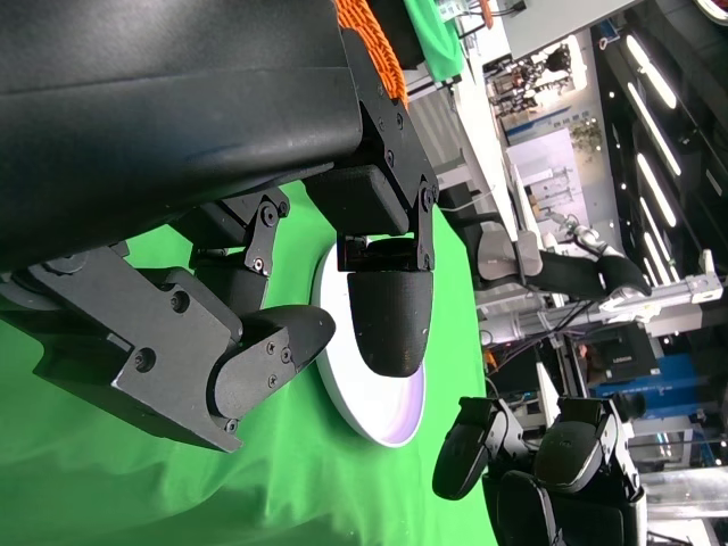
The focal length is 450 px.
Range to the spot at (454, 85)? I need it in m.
1.141 m
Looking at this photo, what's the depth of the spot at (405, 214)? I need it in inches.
5.1 in
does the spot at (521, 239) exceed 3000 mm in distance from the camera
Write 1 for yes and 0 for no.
0
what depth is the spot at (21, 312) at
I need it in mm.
72 mm
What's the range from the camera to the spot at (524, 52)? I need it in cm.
127.2 cm
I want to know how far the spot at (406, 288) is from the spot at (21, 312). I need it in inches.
3.6 in
